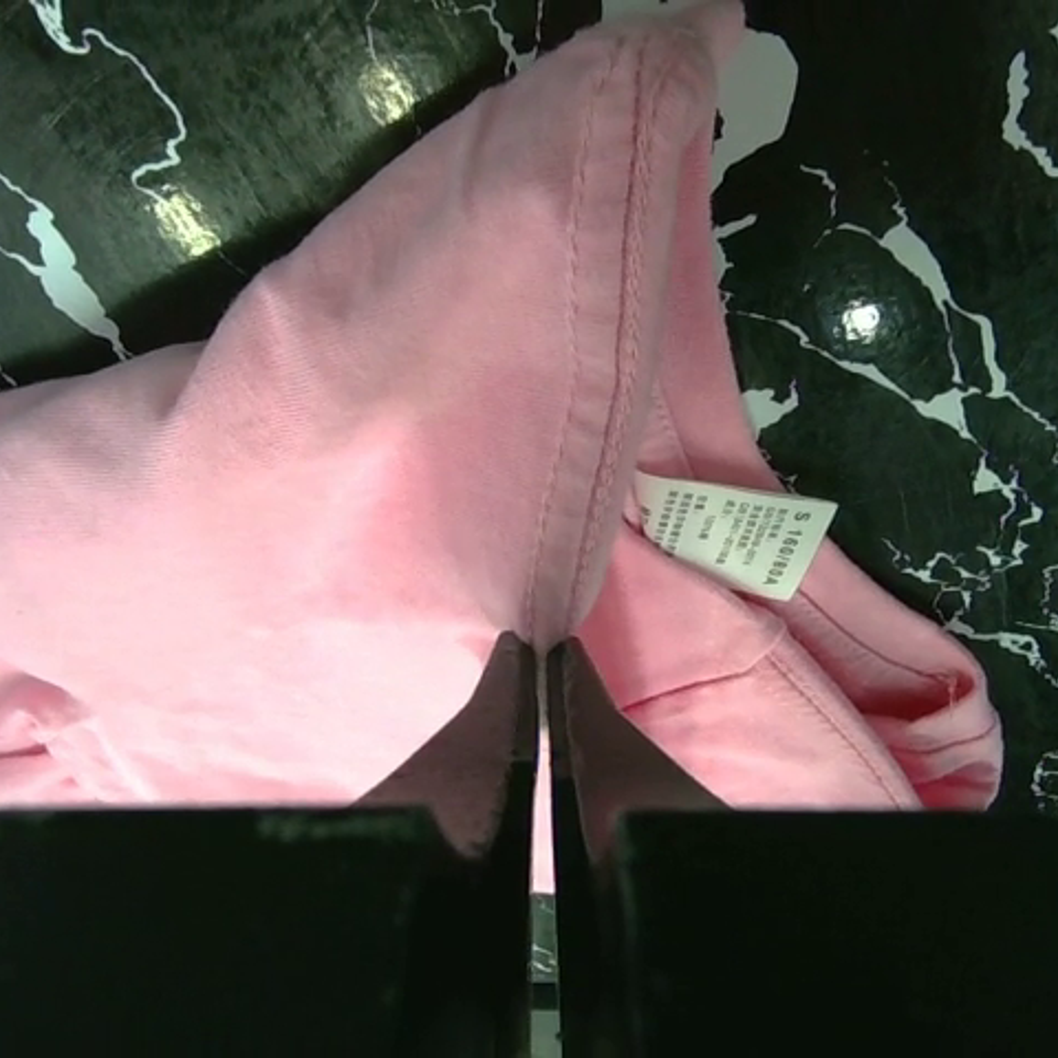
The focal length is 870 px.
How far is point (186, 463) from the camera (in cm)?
16.3
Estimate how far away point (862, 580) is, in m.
0.189
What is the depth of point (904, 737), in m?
0.213
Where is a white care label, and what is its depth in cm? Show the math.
Pixel: (737, 536)
Endpoints: (642, 527), (817, 552)
Size in the image = √((817 − 642)² + (552 − 527)²) = 177 px
Physical size ≈ 3.7 cm
Distance = focal length × physical size / size in the image = 870 × 3.7 / 177 = 18.2 cm
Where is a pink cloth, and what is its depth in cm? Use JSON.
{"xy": [358, 508], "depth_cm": 16.8}
